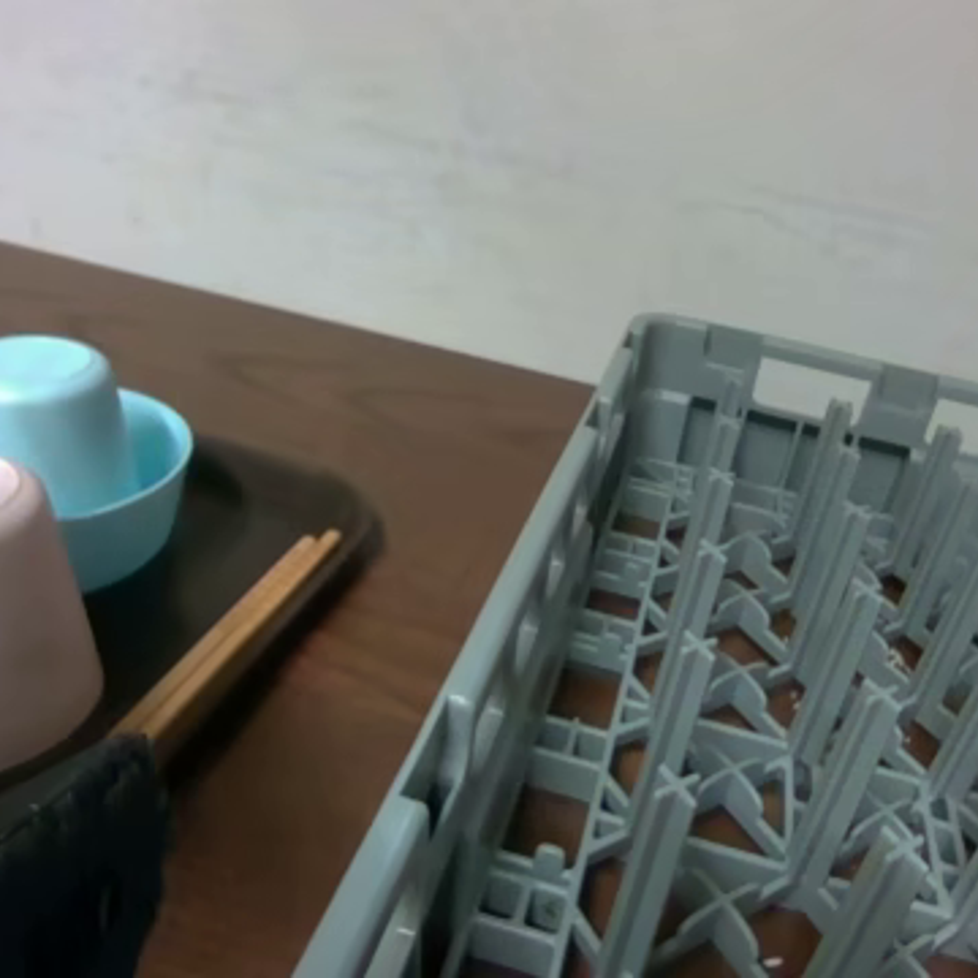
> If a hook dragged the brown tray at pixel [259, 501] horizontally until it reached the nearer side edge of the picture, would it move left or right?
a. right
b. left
b
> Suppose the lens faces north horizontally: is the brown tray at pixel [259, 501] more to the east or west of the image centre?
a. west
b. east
a
